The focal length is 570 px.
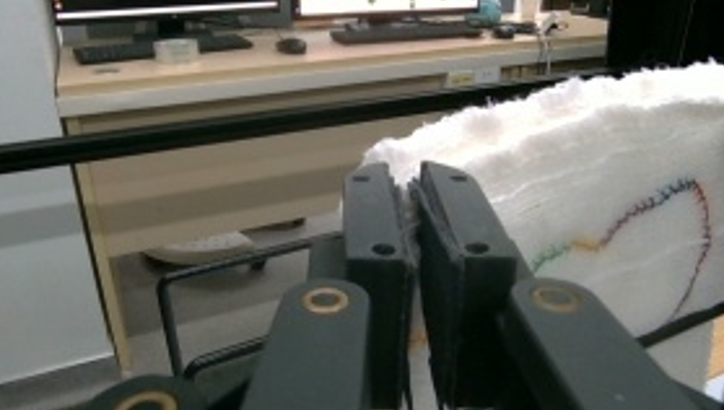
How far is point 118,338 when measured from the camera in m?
1.360

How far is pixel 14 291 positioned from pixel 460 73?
117.8 cm

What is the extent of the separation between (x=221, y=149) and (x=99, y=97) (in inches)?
11.77

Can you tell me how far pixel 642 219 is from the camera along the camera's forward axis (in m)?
0.137

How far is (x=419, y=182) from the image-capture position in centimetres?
11.3

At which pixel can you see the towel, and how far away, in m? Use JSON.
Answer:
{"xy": [626, 206], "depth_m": 0.135}

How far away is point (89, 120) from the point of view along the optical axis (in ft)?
3.743

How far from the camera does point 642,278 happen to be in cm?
14.2

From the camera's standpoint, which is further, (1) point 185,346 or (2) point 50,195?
(1) point 185,346

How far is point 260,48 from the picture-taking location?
1.448 m

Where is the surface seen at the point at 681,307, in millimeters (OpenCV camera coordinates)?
(86, 28, 155)

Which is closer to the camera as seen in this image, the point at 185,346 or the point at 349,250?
the point at 349,250

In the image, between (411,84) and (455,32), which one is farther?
(455,32)

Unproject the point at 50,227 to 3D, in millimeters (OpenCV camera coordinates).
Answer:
(-667, 47, 1184)

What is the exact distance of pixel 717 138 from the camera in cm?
14.7

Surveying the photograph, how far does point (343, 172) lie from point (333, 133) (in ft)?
0.380

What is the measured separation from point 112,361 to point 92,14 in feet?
2.906

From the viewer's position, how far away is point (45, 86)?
1073mm
